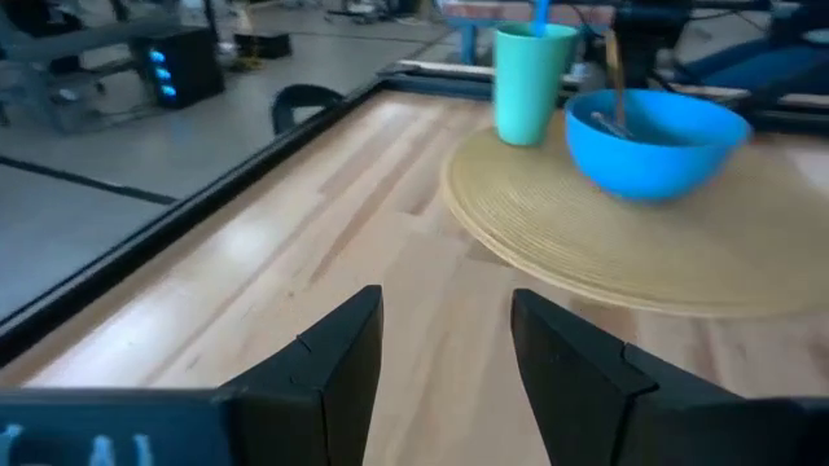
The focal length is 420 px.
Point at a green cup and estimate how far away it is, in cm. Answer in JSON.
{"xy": [534, 58], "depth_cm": 42.8}
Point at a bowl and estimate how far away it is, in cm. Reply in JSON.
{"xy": [652, 167], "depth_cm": 32.8}
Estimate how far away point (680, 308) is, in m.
0.290
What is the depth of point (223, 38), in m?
4.123
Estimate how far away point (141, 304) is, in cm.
31.7
